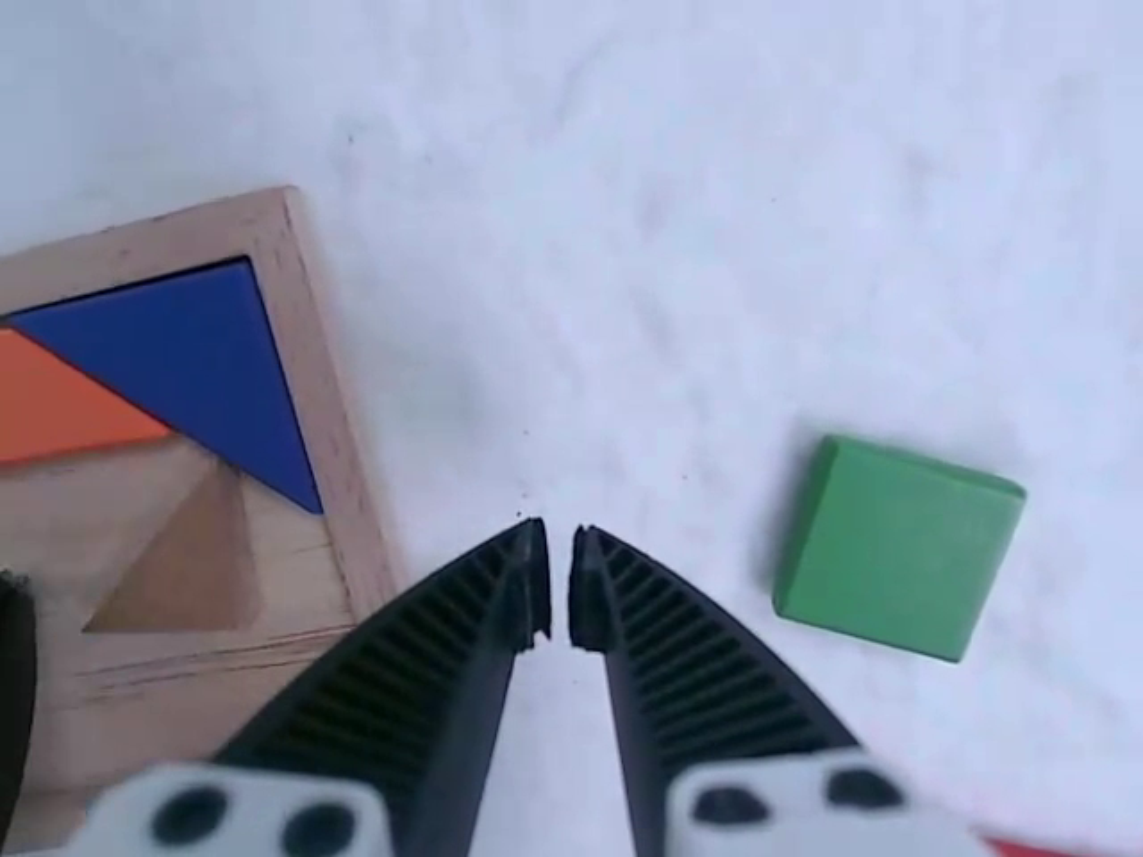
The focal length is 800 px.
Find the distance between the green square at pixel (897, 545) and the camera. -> 14.7 centimeters or so.
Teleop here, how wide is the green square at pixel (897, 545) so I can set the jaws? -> Something like 3.7 centimeters.
